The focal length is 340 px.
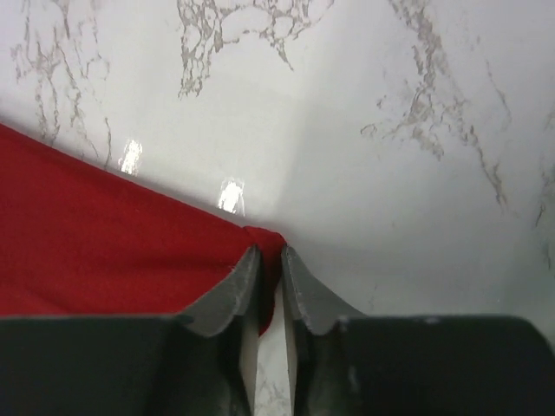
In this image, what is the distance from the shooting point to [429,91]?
0.432 ft

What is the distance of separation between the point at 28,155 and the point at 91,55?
65 millimetres

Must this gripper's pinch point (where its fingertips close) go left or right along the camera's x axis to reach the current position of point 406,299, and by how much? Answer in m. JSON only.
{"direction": "right", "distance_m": 0.056}

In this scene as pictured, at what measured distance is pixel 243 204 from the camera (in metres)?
0.16

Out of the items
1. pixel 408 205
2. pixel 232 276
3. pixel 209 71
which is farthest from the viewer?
pixel 209 71

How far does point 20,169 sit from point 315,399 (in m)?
0.20

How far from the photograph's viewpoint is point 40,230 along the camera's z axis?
18.4cm

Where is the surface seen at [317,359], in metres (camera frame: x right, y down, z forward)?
(0.006, 0.022, 0.049)

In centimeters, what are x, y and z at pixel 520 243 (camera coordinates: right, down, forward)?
(9.2, 1.3, 12.6)

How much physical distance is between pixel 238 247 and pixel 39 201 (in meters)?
0.12

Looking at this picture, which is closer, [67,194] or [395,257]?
[395,257]

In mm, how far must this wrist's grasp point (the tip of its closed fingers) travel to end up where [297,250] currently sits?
12

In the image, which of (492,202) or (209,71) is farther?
(209,71)

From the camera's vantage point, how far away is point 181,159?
0.17 m

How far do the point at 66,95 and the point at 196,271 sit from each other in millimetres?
122

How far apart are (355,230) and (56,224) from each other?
0.16 metres

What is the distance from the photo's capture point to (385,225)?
0.460ft

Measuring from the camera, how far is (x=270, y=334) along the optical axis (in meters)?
0.16

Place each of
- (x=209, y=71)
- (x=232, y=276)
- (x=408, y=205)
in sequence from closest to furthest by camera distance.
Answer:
(x=232, y=276) → (x=408, y=205) → (x=209, y=71)

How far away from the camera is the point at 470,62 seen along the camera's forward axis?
0.416 feet

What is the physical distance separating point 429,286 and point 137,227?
0.443 ft

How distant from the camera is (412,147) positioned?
135mm

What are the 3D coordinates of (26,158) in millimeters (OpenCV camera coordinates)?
(-137, -28, 184)

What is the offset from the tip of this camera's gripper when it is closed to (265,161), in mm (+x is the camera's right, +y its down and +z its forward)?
(-3, -42, 4)

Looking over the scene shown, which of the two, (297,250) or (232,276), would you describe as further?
(297,250)

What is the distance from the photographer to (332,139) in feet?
0.47

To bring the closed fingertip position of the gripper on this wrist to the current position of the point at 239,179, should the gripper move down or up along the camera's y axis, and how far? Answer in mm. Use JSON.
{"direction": "up", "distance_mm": 34}
